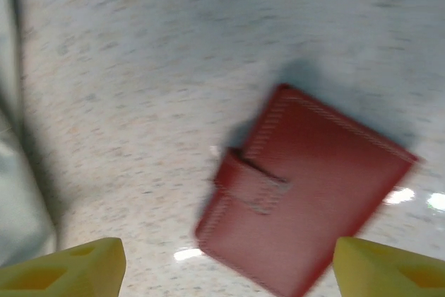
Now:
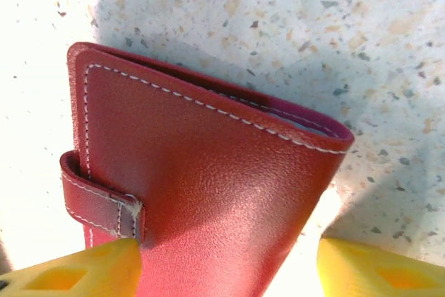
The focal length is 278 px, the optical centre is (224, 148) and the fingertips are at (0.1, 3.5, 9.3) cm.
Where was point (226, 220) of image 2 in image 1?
[344, 197]
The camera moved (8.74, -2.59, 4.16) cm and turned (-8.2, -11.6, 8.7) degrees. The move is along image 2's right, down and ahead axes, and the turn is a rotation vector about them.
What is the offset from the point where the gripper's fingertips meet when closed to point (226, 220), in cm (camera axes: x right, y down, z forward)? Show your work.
Same point in image 1: (344, 197)
Lens distortion: small
With the camera's turn undone = (344, 197) rotated by (8.2, 11.6, -8.7) degrees = (420, 135)
Disparity in x = 420 − 226 = 194 px
Pixels from centre = 420 − 224 = 196 px
Depth = (focal length × move right − pixels from centre × move ahead) ÷ disparity = (278 × 8.74 − 196 × 4.16) ÷ 194 = (2429.72 − 815.36) ÷ 194 = 1614.36 ÷ 194 = 8.3 cm
Right of the camera = (x − centre x) × depth ÷ focal length = (226 − 224) × 8.3 ÷ 278 = 0.1 cm
Down from the camera = (y − centre y) × depth ÷ focal length = (220 − 148) × 8.3 ÷ 278 = 2.1 cm
Offset = (right, down, depth) − fingertips = (0.1, 2.1, 8.3) − (0.1, 3.5, 9.3) = (0.0, -1.4, -1.0) cm
Between the fingers? maybe
